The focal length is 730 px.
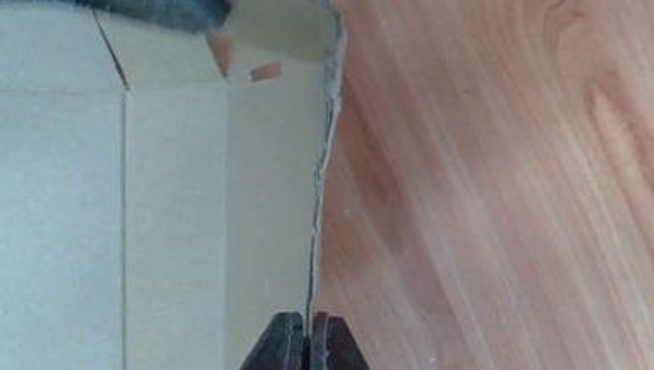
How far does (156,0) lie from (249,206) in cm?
16.0

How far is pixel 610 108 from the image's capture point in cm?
28.7

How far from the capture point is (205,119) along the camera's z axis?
0.276m

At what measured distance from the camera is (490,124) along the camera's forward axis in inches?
11.24

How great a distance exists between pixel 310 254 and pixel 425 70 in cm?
8.3

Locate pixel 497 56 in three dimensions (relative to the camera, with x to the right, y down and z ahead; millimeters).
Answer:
(65, -49, 284)

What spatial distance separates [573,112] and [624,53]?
2.9 centimetres

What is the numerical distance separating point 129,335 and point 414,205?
12.4cm

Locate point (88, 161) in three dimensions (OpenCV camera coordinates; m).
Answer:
(-0.091, -0.009, 0.275)

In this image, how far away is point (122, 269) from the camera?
0.912 ft

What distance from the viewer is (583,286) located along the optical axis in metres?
0.291

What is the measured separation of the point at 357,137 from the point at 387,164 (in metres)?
0.016

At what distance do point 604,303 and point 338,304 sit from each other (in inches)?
4.21

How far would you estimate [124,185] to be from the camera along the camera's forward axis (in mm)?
276

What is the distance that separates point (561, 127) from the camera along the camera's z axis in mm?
287

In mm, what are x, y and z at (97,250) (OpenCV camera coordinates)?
(-89, 26, 277)

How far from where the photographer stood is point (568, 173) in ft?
0.945

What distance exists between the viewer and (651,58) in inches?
11.25
